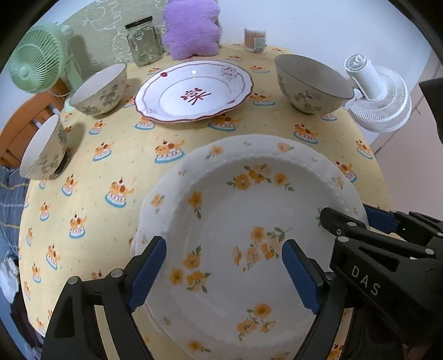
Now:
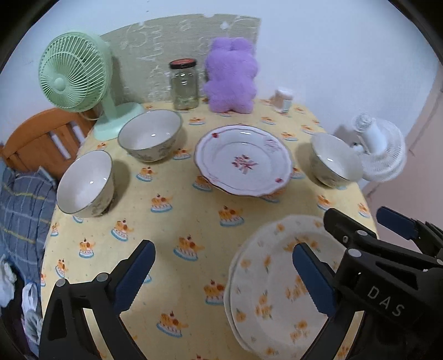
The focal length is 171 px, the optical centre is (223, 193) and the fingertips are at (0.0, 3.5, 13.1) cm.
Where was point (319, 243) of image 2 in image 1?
[289, 175]
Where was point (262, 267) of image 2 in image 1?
[188, 209]
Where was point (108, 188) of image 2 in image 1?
[53, 144]
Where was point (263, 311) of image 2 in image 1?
[191, 280]
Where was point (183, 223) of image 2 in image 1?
[118, 166]
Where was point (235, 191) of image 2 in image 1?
[168, 117]
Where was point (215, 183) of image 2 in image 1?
[148, 114]
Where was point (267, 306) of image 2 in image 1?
[201, 272]
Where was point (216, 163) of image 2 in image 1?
[162, 100]
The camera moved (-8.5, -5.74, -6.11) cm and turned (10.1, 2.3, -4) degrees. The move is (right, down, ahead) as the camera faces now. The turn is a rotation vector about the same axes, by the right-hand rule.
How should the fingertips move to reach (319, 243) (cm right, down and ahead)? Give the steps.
In image 1: (289, 175)
Lens distortion: too large to triangulate
Estimated depth ≈ 21.2 cm
Right of the camera ≈ 14.1 cm
Down from the camera ≈ 7.2 cm
From the fingertips = (right, down, depth) - fingertips = (14.1, 7.2, 21.2) - (0.0, 3.5, 13.1) = (14.1, 3.7, 8.1) cm
Would closing now pinch that exact spot? no
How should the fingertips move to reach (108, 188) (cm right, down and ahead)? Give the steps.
In image 1: (53, 144)
Lens distortion: too large to triangulate
Estimated depth ≈ 21.2 cm
Right of the camera ≈ -17.0 cm
Down from the camera ≈ -0.8 cm
From the fingertips = (right, down, depth) - fingertips = (-17.0, -0.8, 21.2) - (0.0, 3.5, 13.1) = (-17.0, -4.3, 8.1) cm
Would closing now pinch that exact spot? no
